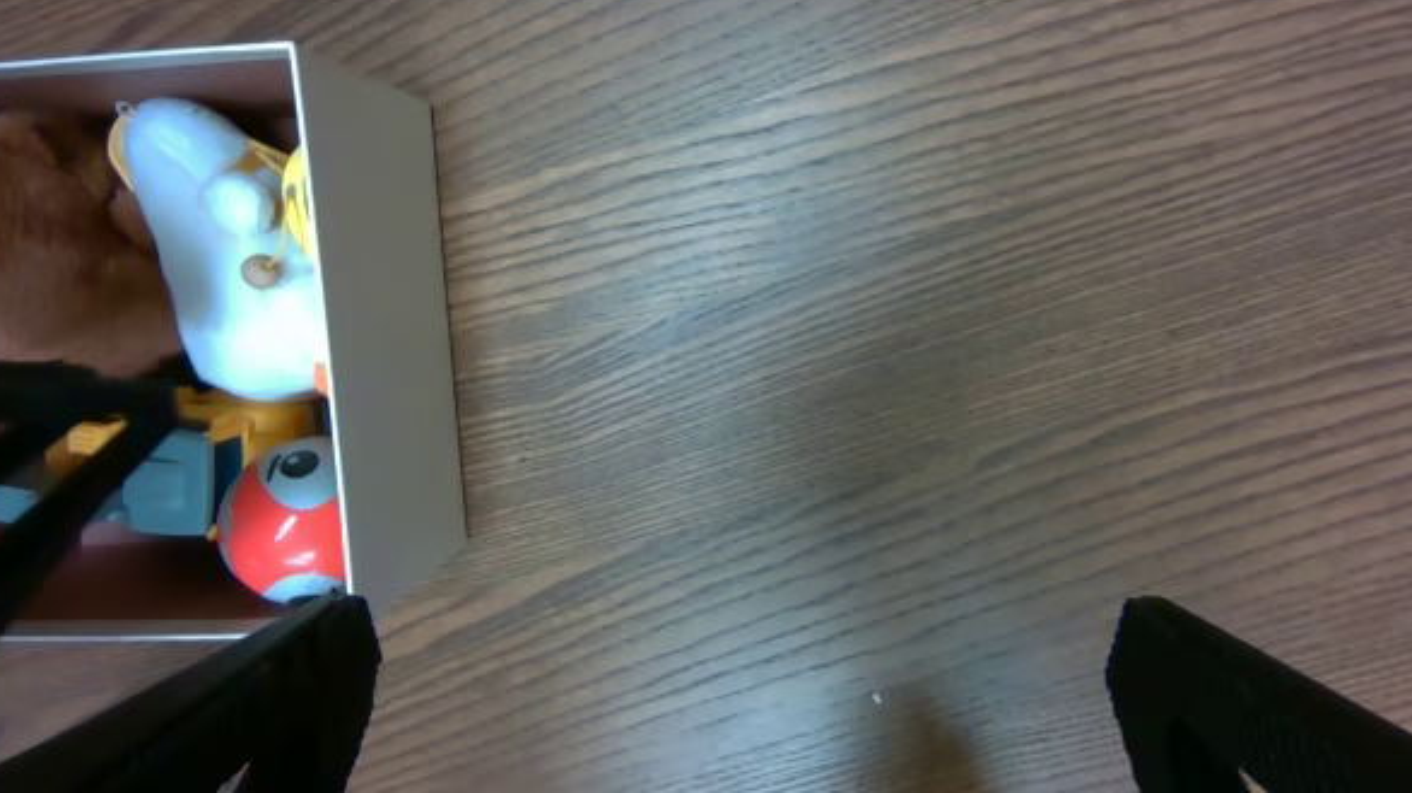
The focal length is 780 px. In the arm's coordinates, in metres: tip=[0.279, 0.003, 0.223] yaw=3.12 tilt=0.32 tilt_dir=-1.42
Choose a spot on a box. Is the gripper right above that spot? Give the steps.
Box: at (140, 586)
Going straight down, the gripper lands at: (766, 376)
Gap right in the image ≈ -0.243 m
Gap up in the image ≈ -0.079 m
Image right, in the arm's axes = (cos(yaw), sin(yaw)) = (cos(3.12), sin(3.12)) = (-1.000, 0.022)
Image up, in the arm's axes = (-sin(yaw), cos(yaw)) = (-0.022, -1.000)
Move = gap right * image right + gap up * image up = -0.243 * (-1.000, 0.022) + (-0.079) * (-0.022, -1.000) = (0.245, 0.074) m
Goal = tip + move = (0.279, 0.003) + (0.245, 0.074) = (0.524, 0.077) m
Length of the move = sqrt(0.245^2 + 0.074^2) = 0.256 m
Lined up (within 0.02 m)? 0.256 >= 0.02, so no
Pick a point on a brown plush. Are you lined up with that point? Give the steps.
Brown plush: at (66, 283)
Going straight down, the gripper lands at: (766, 376)
Gap right in the image ≈ -0.251 m
Gap up in the image ≈ 0.040 m
Image right, in the arm's axes = (cos(yaw), sin(yaw)) = (cos(3.12), sin(3.12)) = (-1.000, 0.022)
Image up, in the arm's axes = (-sin(yaw), cos(yaw)) = (-0.022, -1.000)
Move = gap right * image right + gap up * image up = -0.251 * (-1.000, 0.022) + 0.040 * (-0.022, -1.000) = (0.250, -0.046) m
Goal = tip + move = (0.279, 0.003) + (0.250, -0.046) = (0.529, -0.043) m
Length of the move = sqrt(0.250^2 + (-0.046)^2) = 0.254 m
Lined up (within 0.02 m)? 0.254 >= 0.02, so no
